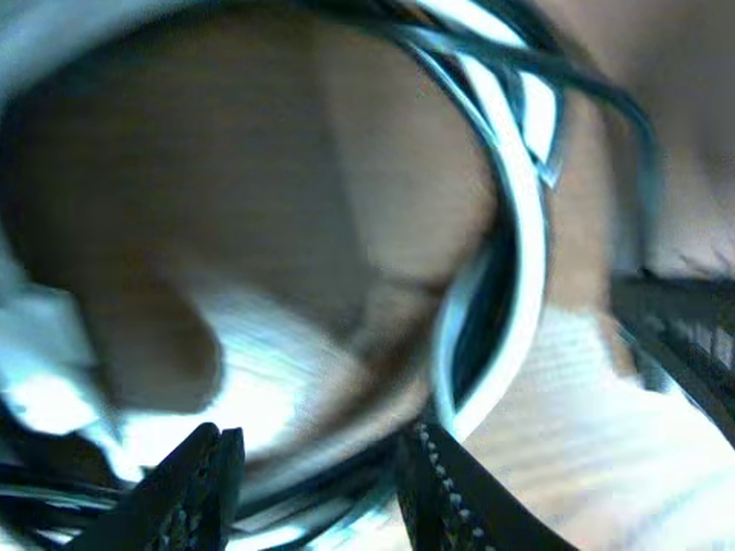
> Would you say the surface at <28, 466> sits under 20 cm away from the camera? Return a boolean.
True
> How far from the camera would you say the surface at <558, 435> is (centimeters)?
16.2 cm
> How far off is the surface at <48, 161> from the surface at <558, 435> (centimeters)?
15.7 cm
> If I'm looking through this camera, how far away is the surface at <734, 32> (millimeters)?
139 mm
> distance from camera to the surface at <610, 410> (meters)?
0.171 m
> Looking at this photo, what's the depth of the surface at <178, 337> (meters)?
0.096 m
